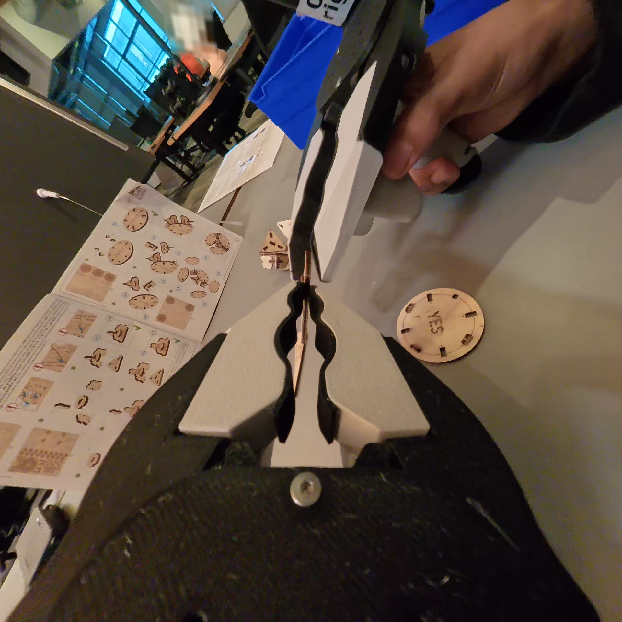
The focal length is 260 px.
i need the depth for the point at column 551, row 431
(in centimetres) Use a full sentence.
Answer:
In this image, the depth of the point at column 551, row 431 is roughly 12.1 cm.
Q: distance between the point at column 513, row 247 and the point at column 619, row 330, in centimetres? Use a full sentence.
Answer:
The vector from the point at column 513, row 247 to the point at column 619, row 330 has a length of 6.8 cm.
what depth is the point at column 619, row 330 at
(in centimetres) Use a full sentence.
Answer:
The distance between the lens and the point at column 619, row 330 is 12.2 cm.
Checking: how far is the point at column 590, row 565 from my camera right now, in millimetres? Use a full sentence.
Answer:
The z-distance from the camera to the point at column 590, row 565 is 100 mm.
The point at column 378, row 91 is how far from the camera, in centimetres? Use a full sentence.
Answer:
The point at column 378, row 91 appears at a camera distance of 11.1 cm.
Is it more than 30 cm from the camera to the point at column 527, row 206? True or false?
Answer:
False
